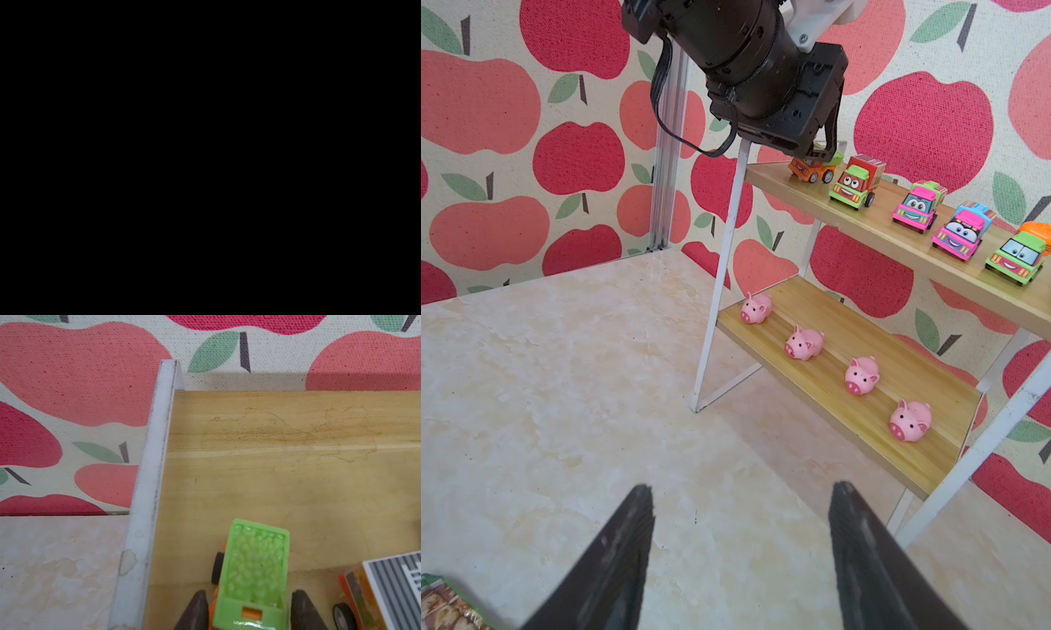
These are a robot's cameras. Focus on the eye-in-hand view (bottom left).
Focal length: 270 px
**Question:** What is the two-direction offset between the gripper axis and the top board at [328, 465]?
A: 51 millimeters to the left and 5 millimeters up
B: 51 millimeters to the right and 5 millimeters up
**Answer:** B

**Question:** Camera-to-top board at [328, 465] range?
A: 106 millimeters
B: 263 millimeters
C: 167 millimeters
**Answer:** C

